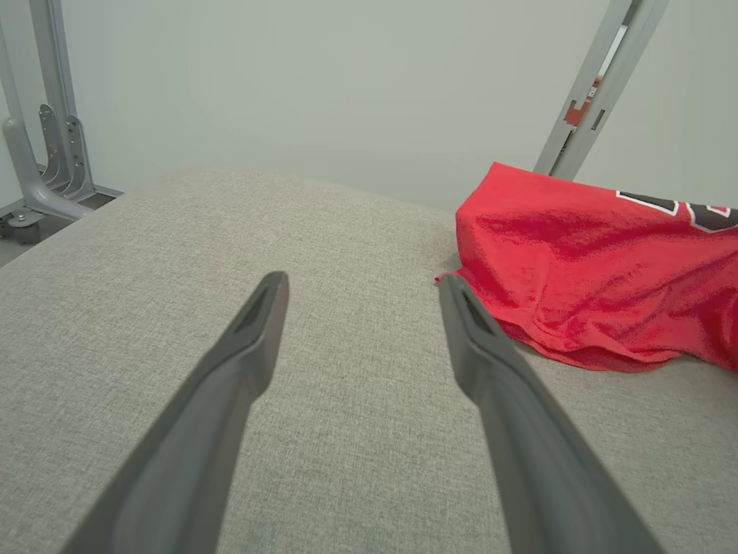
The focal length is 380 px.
Q: Camera-to-point [577, 165] range?
A: roughly 69.4 cm
Q: How far would I have to move to get from point [254, 317] to the garment located at [628, 270] in a straight line?
A: roughly 30.4 cm
Q: Say which is more distant from the camera: the garment located at [628, 270] or point [94, 171].
A: point [94, 171]
Q: Has point [351, 122] got more than 46 cm of space between it and the camera? True or false?
A: true
